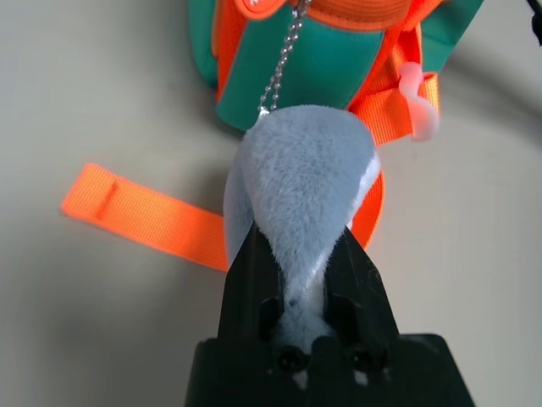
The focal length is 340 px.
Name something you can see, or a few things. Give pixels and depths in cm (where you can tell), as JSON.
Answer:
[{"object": "beaded metal chain", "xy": [279, 69]}, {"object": "fuzzy grey-white plush", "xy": [306, 181], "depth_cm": 10.3}]

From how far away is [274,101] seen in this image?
0.515 feet

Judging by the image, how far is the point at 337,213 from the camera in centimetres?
10.0

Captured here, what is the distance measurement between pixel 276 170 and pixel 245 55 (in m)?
0.07

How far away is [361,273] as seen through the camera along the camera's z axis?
88mm

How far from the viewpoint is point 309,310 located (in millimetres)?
85

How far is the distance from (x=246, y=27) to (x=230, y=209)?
2.88 inches

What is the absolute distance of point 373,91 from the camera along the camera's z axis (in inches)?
6.27

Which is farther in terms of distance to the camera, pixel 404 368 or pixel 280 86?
pixel 280 86

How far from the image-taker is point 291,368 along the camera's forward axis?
6.3cm

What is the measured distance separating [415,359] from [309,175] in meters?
0.06

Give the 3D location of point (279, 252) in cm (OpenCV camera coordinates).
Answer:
(0.2, 1.3, 9.3)

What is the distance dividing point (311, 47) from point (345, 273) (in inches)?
3.55

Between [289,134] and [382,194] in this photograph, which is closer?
[289,134]

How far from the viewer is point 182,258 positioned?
146mm

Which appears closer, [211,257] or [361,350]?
[361,350]

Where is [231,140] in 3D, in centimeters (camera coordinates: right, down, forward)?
(-2.2, -3.5, 17.8)

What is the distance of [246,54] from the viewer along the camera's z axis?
142 millimetres
